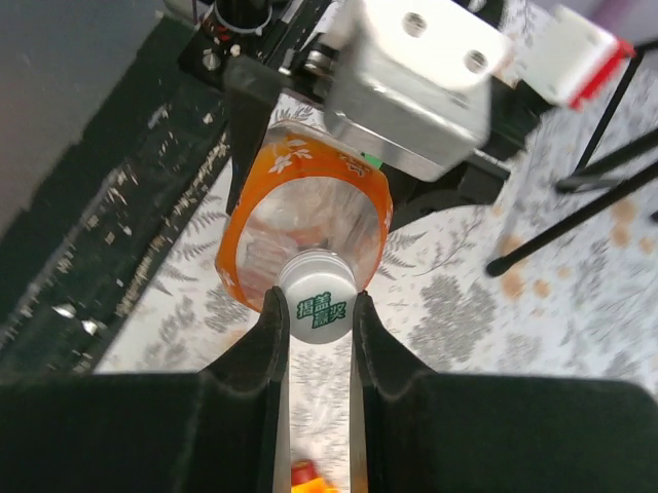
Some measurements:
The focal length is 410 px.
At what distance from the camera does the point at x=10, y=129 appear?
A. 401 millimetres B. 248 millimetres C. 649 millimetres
A. 401 millimetres
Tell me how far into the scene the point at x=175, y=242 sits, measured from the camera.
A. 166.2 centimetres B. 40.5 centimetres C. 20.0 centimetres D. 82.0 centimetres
B. 40.5 centimetres
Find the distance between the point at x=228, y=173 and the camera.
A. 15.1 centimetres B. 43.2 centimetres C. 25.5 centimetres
B. 43.2 centimetres
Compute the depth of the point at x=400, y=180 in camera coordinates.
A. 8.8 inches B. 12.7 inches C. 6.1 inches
A. 8.8 inches
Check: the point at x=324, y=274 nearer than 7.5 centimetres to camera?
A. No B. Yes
A. No
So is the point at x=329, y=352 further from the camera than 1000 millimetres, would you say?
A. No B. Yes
A. No
